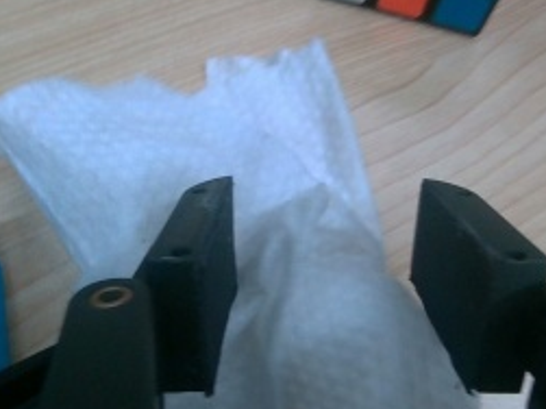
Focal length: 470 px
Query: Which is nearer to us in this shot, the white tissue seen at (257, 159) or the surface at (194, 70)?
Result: The white tissue seen at (257, 159)
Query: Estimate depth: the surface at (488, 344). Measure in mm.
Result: 72 millimeters
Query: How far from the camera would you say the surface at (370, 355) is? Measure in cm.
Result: 8.6 centimeters
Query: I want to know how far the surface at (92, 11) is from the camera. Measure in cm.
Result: 15.6 centimeters
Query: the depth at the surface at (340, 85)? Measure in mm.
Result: 133 millimeters
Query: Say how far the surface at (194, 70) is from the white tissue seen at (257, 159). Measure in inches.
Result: 1.9 inches
